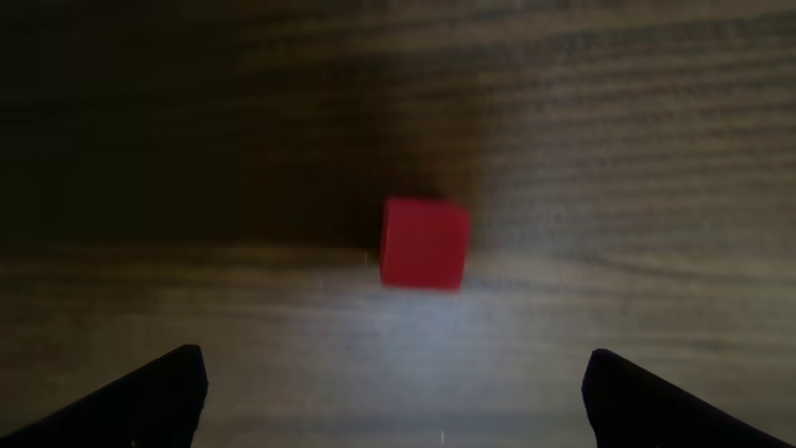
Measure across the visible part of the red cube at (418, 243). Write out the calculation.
Physical span ≈ 2.8 cm
Edge pixels: (381, 240), (467, 247)
Span in the image = sqrt((467 - 381)^2 + (247 - 240)^2) = 86 px
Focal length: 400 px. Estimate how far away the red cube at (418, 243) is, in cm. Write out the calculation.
Distance from the camera = focal length * physical span / span in the image = 400 * 2.8 / 86 = 13.0 cm
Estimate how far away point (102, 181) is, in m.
0.143
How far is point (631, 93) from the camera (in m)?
0.152
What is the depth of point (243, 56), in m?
0.138
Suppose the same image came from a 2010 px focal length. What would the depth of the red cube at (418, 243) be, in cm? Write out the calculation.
Distance from the camera = focal length * physical span / span in the image = 2010 * 2.8 / 86 = 65.4 cm
